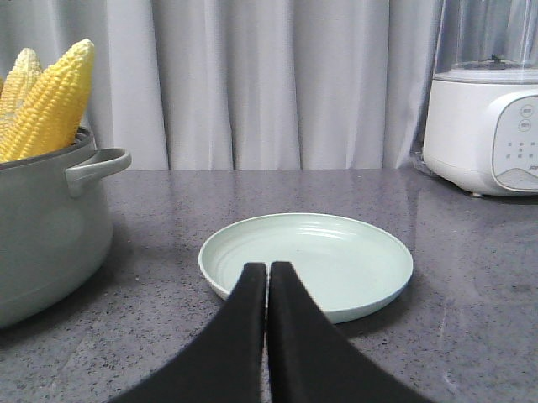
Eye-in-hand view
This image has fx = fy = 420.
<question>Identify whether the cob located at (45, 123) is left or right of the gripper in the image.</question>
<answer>left</answer>
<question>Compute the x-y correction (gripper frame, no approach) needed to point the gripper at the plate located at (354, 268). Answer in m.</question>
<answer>right 0.085, down 0.146</answer>
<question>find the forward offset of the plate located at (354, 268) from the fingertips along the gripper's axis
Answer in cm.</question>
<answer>24.8</answer>
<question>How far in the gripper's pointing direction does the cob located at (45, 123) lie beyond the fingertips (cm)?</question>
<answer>23.4</answer>
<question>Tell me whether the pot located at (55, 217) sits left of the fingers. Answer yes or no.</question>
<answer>Yes.</answer>
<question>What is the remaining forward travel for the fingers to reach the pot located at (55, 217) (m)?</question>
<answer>0.196</answer>
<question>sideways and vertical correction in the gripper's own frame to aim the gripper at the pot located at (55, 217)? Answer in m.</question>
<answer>left 0.164, down 0.067</answer>
